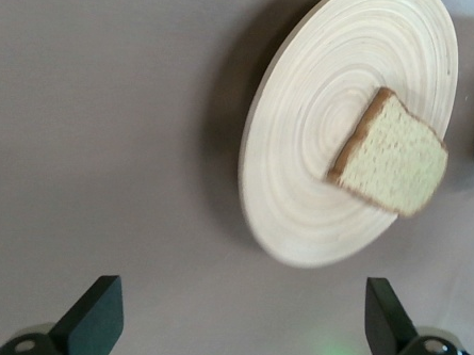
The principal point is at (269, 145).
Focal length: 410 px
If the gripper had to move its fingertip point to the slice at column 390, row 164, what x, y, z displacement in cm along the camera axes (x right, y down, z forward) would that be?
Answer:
14.4, -4.1, 29.2
